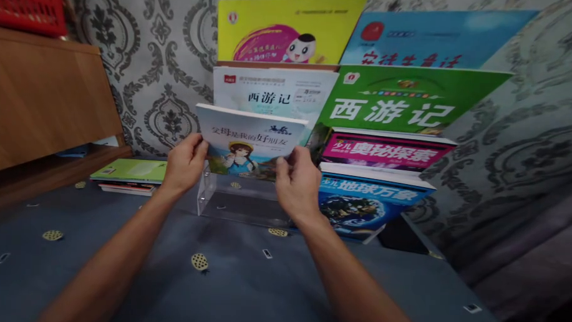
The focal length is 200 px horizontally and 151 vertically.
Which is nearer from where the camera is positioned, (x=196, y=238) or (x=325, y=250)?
(x=325, y=250)

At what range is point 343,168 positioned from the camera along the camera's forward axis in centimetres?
34.9

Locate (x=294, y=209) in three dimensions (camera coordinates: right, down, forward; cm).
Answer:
(1.0, 8.1, 25.7)

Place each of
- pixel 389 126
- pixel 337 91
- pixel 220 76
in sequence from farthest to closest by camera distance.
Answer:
pixel 389 126, pixel 337 91, pixel 220 76

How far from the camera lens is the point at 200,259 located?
292 millimetres

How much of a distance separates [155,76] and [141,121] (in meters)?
0.20

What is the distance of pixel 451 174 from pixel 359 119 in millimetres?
610

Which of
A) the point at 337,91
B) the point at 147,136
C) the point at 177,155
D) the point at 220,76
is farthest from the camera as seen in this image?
the point at 147,136

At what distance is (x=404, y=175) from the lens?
368mm

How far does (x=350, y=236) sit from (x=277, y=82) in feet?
1.32

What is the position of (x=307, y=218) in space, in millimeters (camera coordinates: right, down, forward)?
(25, 95, 254)

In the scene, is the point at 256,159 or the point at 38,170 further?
the point at 38,170

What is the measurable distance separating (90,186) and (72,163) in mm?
170

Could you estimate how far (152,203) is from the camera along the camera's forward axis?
225 millimetres

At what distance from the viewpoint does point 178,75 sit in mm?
558

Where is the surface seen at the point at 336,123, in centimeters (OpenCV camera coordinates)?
(7.2, -7.5, 35.8)

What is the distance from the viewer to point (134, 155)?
27.29 inches

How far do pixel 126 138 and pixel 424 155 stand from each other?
862 millimetres

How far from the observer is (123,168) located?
0.46m

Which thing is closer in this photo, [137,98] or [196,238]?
[196,238]

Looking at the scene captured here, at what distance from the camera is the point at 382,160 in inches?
14.27

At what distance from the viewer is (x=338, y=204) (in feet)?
1.24

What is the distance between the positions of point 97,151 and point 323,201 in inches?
30.58
